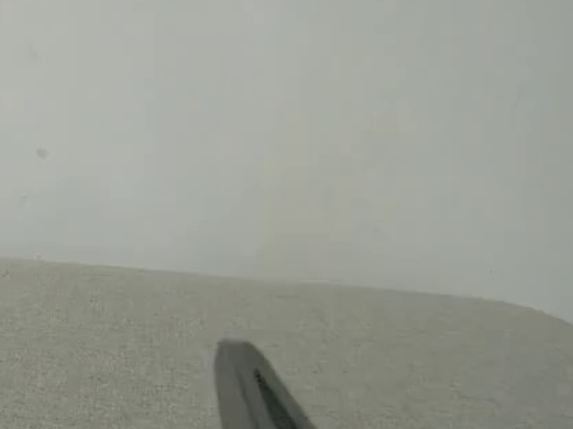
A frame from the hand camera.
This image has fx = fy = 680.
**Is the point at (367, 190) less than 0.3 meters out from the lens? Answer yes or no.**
no

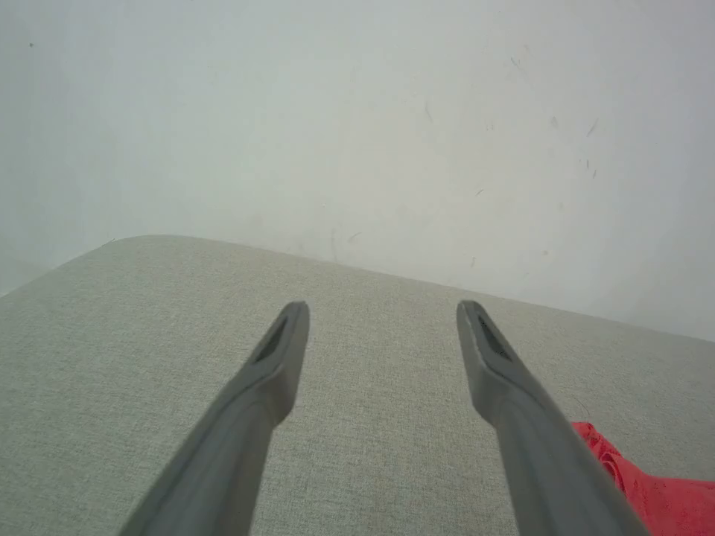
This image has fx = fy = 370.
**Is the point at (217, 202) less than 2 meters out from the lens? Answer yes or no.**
yes

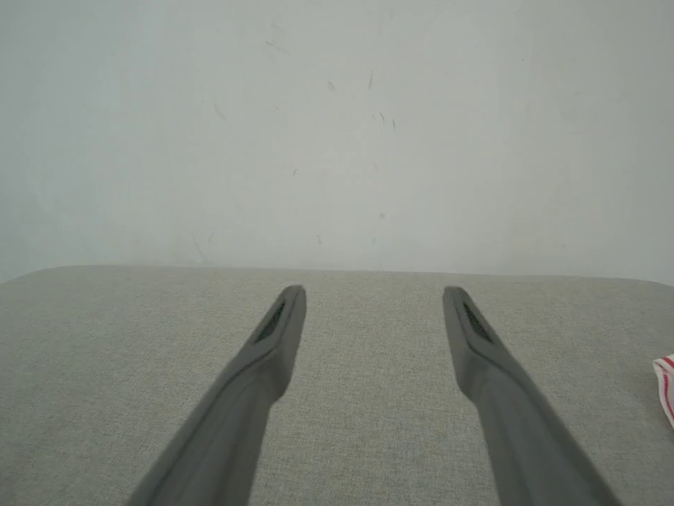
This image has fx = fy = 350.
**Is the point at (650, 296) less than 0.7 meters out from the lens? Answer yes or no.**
yes

